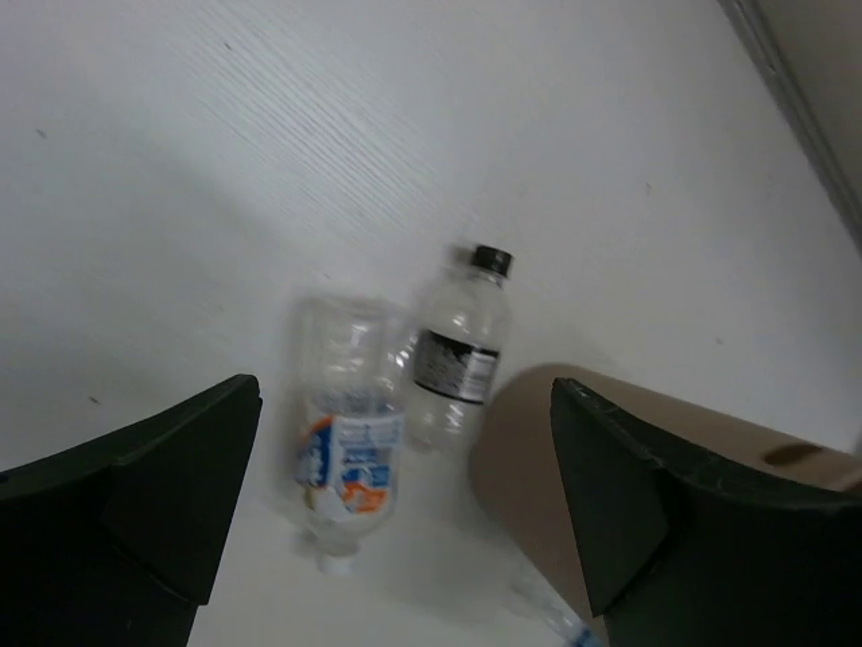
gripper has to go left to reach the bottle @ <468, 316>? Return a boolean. false
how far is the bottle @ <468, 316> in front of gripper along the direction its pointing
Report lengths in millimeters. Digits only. 163
